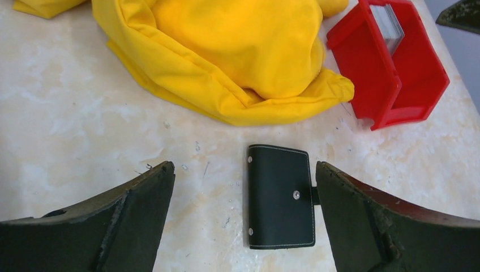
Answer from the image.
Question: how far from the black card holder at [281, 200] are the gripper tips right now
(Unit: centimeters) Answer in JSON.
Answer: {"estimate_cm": 12.1}

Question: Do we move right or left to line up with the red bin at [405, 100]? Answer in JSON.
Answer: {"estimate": "right"}

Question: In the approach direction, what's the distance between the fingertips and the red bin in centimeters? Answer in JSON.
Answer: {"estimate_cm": 20.1}

